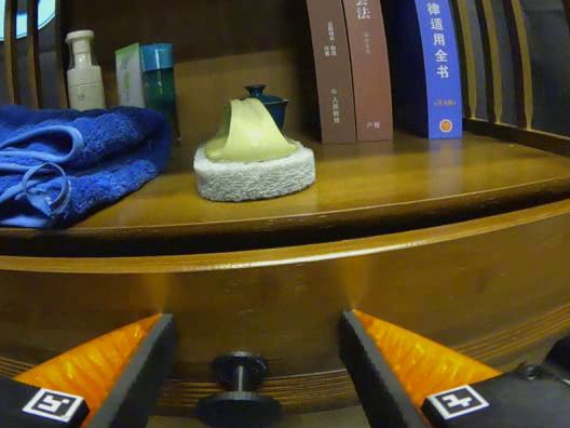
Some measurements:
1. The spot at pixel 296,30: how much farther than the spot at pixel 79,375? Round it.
35 cm
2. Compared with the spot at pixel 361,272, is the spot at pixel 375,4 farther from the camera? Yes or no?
yes
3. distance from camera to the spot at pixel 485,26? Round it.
27 cm
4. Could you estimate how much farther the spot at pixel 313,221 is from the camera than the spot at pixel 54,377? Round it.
8 cm
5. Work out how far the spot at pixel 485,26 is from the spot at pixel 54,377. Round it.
43 cm
